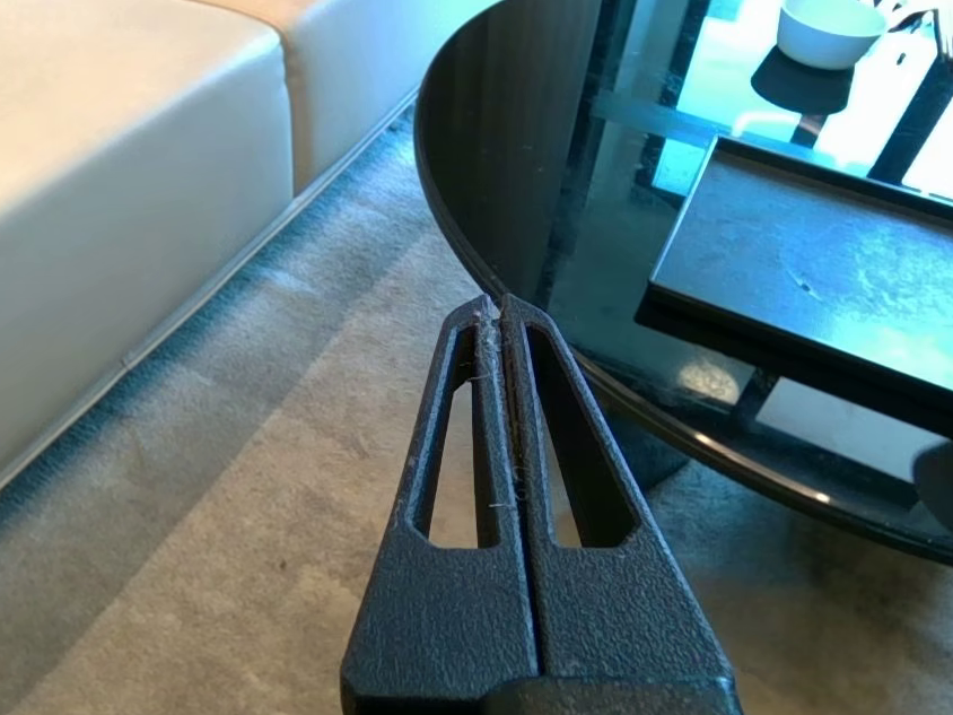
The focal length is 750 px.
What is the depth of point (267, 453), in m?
0.99
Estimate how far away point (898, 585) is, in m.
0.90
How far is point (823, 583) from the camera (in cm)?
90.0
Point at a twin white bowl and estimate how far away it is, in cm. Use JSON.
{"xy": [831, 26], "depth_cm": 88.2}
